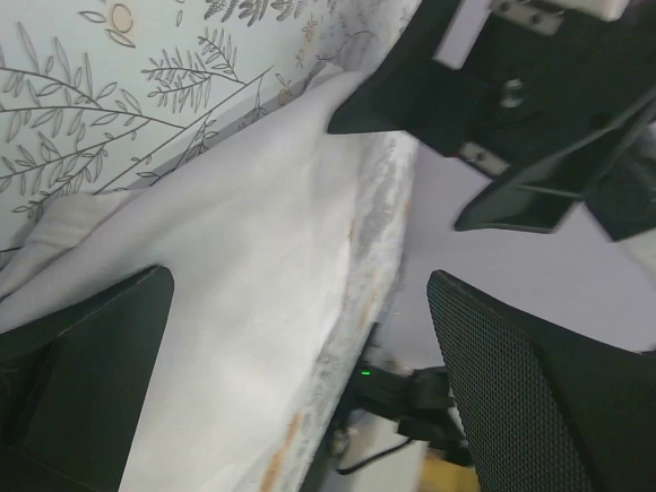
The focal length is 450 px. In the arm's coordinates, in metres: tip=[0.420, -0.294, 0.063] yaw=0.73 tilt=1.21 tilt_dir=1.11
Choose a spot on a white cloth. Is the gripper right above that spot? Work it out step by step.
White cloth: pixel (248, 223)
Where the gripper would land: (201, 254)
Gap right in the image ≈ 0.031 m
Gap up in the image ≈ -0.003 m
Image right, in the arm's axes = (cos(yaw), sin(yaw)) = (cos(0.73), sin(0.73)) = (0.745, 0.667)
Image up, in the arm's axes = (-sin(yaw), cos(yaw)) = (-0.667, 0.745)
Move = gap right × image right + gap up × image up = 0.031 × (0.745, 0.667) + (-0.003) × (-0.667, 0.745) = (0.025, 0.018) m
Target = tip + move = (0.420, -0.294) + (0.025, 0.018) = (0.445, -0.276) m
Distance to move = √(0.025² + 0.018²) = 0.031 m
Lined up (within 0.02 m)? 0.031 ≥ 0.02, so no
